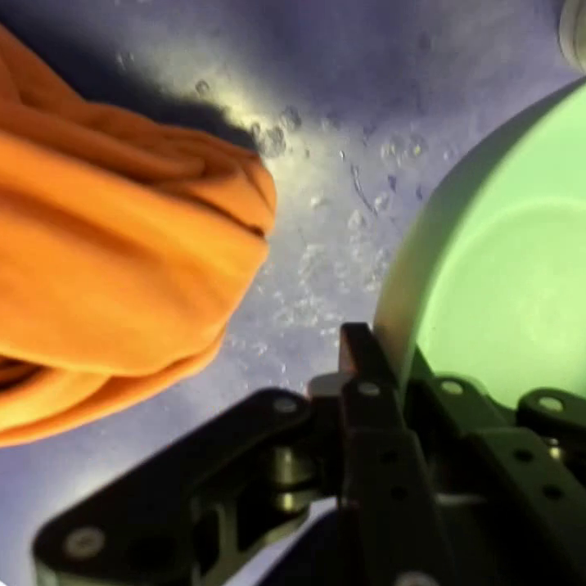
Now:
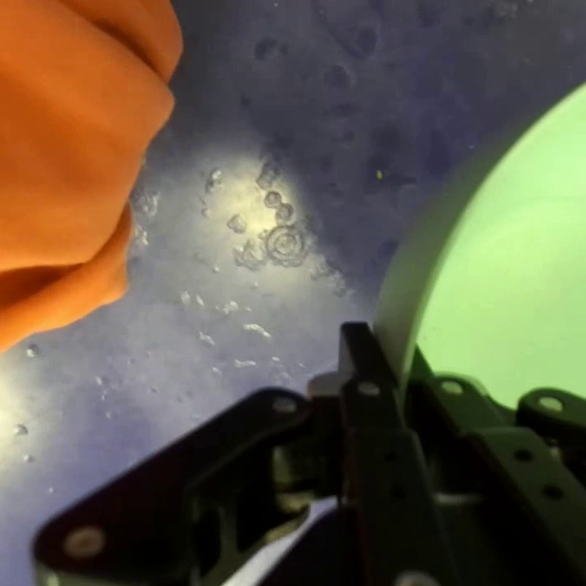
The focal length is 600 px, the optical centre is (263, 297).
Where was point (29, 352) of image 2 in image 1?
hidden
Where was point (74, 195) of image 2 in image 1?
[215, 318]
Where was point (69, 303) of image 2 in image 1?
[192, 370]
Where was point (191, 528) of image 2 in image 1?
on the gripper
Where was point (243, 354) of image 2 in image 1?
[264, 380]
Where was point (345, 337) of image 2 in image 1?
on the gripper
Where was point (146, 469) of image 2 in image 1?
on the gripper
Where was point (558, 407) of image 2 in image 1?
on the gripper
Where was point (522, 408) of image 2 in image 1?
on the gripper
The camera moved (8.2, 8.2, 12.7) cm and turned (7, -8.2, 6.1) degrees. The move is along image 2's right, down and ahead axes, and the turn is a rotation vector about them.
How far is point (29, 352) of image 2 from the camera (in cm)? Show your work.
Same point in image 1: hidden, so can't triangulate
Depth ~ 29.3 cm
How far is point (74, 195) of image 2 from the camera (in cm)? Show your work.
Same point in image 1: (215, 318)
Lens distortion: small
Without the rotation = (215, 318) rotated by (-7, 8.2, -6.1) degrees = (307, 392)
Shift in x = 307 - 74 = 233 px
Pixels from centre = 307 - 263 = 44 px
Depth = (focal length * move right - pixels from centre * move ahead) / shift = (600 * 8.2 - 44 * 12.7) / 233 = (4920 - 558.8) / 233 = 4361.2 / 233 = 18.7 cm
